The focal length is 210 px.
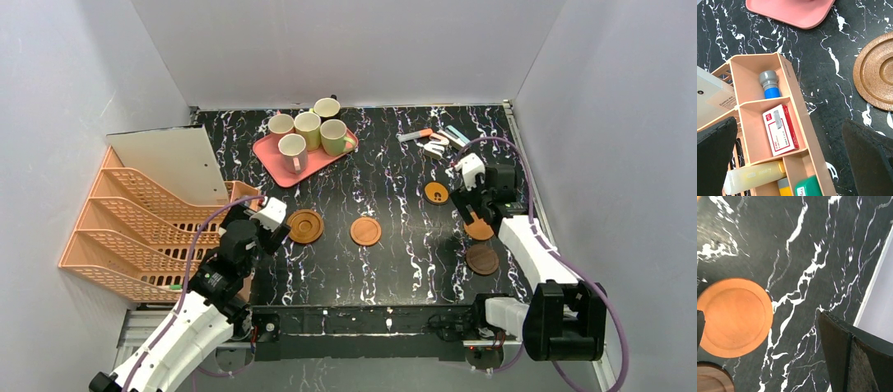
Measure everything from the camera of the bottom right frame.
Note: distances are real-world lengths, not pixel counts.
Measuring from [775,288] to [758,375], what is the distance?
113 millimetres

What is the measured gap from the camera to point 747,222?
210mm

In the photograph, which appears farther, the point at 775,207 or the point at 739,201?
the point at 775,207

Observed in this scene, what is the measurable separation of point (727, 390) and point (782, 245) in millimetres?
179

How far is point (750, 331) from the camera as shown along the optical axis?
23.1 cm

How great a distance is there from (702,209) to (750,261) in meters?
0.069

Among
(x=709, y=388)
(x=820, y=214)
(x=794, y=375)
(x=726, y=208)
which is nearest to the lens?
(x=726, y=208)

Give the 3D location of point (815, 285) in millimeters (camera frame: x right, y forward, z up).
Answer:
(26, 274, 11)

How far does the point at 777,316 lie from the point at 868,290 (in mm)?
153

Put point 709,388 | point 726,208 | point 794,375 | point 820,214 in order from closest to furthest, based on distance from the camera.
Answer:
point 726,208
point 709,388
point 820,214
point 794,375

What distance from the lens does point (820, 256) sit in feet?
0.877

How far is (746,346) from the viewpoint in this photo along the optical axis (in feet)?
0.762

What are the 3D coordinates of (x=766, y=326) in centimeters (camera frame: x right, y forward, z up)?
(-3.4, 24.0, -3.8)

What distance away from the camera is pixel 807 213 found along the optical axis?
24.5cm

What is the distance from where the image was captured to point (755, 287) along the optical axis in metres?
0.223

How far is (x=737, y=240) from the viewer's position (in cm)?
20.9

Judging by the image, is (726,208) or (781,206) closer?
(726,208)

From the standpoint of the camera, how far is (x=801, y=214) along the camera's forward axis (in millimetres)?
241

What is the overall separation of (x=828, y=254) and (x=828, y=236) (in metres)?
0.022

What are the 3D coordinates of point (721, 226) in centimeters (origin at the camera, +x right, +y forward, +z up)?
(-7.4, 19.8, 6.7)

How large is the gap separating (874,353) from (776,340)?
0.637ft

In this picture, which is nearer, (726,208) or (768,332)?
(726,208)

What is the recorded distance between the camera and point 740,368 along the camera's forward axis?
0.797 feet
